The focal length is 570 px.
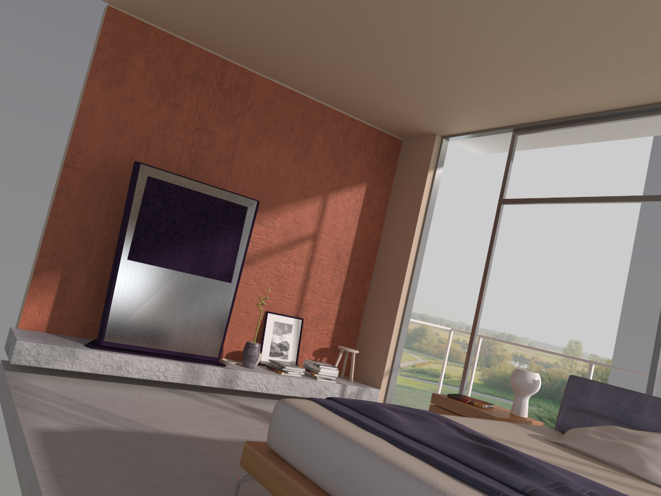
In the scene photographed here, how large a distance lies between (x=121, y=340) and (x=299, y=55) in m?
2.92

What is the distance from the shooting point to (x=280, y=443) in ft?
8.82

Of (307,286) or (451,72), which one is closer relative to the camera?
(451,72)

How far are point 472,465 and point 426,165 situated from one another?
182 inches

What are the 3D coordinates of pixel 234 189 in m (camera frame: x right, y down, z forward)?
(-0.96, -0.59, 5.74)

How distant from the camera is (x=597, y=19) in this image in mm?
3565

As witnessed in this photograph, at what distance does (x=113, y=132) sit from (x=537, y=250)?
2039 centimetres

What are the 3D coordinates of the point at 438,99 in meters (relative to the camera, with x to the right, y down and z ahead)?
(1.02, -1.41, 5.41)

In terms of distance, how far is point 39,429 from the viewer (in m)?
3.26

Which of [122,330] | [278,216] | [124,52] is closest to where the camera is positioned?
[122,330]

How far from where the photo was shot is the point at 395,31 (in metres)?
4.31

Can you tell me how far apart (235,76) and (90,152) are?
160 centimetres

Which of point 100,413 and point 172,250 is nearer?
point 100,413

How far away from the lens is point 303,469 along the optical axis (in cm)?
250

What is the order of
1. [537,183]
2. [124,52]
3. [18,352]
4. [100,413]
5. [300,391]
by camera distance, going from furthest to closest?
[537,183], [300,391], [124,52], [18,352], [100,413]

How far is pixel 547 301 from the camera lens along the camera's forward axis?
2247 cm

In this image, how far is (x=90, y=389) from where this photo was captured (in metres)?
4.40

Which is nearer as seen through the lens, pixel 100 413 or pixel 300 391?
pixel 100 413

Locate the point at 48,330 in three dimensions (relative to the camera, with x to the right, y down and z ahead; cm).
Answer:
(-240, 71, 487)

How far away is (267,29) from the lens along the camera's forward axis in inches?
188

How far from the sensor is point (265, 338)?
234 inches

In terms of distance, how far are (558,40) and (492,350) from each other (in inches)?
784

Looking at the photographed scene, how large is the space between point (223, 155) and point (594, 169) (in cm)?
2087
